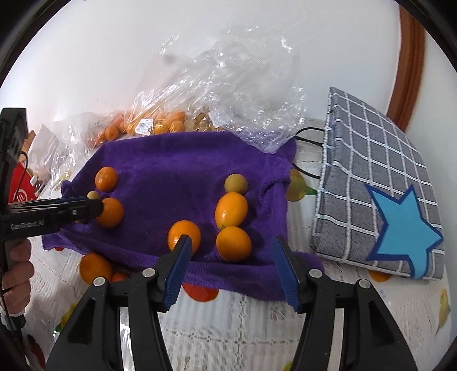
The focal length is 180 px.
Ignore everything else; how wide is the smooth orange @ [234, 245]?
A. 3.0 cm
B. 1.6 cm
Answer: A.
how far is the purple towel @ [172, 177] from the large orange @ [230, 213] in real life
A. 12.2 cm
B. 25.6 cm
Answer: A.
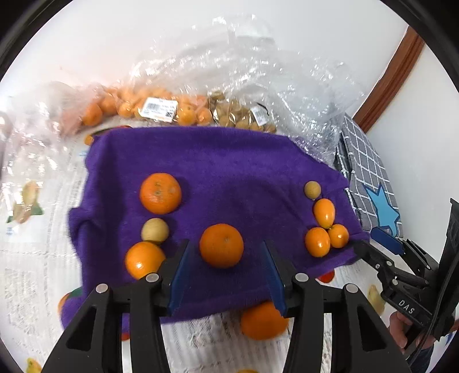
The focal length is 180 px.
Ignore everything else; how wide is the orange @ [220, 242]?
A. 0.8 cm
B. 1.8 cm
C. 0.4 cm
D. 3.9 cm
Answer: D.
how far is the orange @ [220, 242] from the purple towel @ [243, 179] in real life
A. 19.2 cm
B. 11.0 cm
Answer: B.
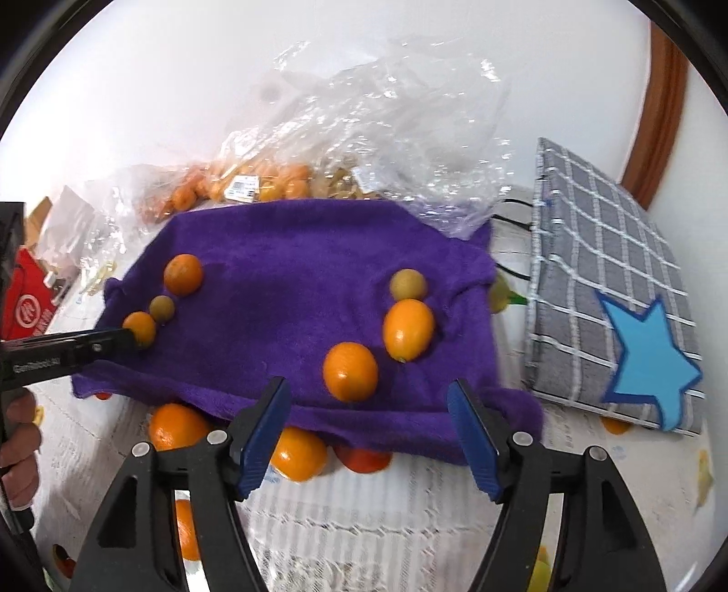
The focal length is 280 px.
Ignore everything else; how wide is the small orange @ [350, 364]?
A. 9.6 cm
B. 1.9 cm
C. 3.2 cm
D. 5.6 cm
Answer: C.
how far is the grey checked cushion @ [592, 237] from the purple towel @ [296, 276] in real life
A. 3.7 cm
B. 7.4 cm
C. 30.0 cm
D. 14.9 cm
Answer: C.
